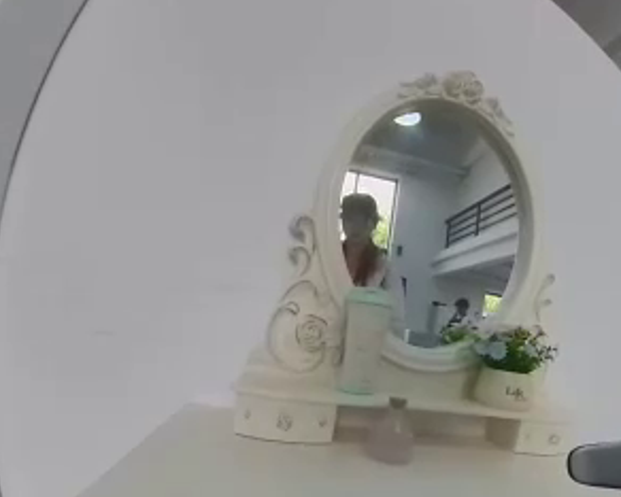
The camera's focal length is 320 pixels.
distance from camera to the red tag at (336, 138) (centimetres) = not in view
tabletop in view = yep
